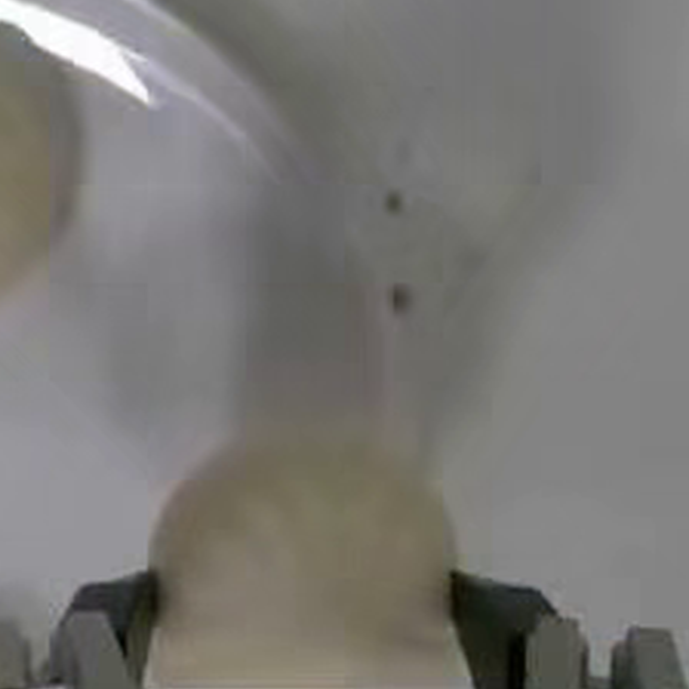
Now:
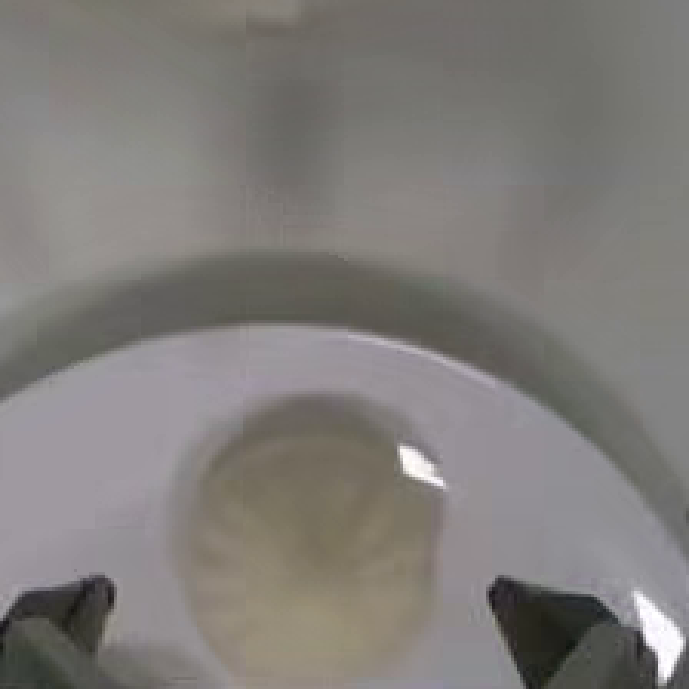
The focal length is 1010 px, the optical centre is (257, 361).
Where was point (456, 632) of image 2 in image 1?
[58, 325]
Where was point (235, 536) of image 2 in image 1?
out of view
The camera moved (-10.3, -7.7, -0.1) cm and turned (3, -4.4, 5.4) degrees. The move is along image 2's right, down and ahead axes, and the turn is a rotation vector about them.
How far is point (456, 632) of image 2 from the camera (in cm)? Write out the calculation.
Match in image 1: (58, 325)
Lens distortion: small
Corrected for the turn = (58, 325) rotated by (-3, 4.4, -5.4) degrees = (137, 393)
Disparity in x = 137 − 456 = -319 px
Pixels from centre = 137 − 257 = -120 px
Depth = (focal length × move right − pixels from centre × move ahead) / disparity = (1010 × (-10.3) − (-120) × (-0.1)) / (-319) = (-10403 − 12) / (-319) = -10415 / (-319) = 32.6 cm
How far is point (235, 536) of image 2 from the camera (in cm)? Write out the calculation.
Match in image 1: out of view, so can't triangulate
Depth ≈ 31.7 cm
